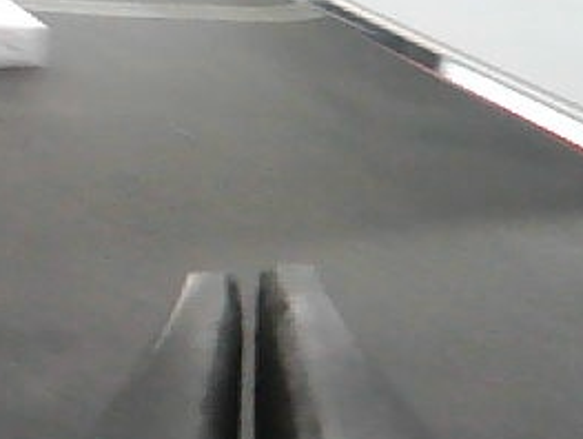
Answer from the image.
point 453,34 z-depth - 57.5 inches
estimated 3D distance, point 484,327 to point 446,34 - 29.8 inches
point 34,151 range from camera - 36.9 inches
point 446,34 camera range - 58.0 inches
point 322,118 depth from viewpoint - 45.8 inches
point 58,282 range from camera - 29.1 inches
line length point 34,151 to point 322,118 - 13.6 inches
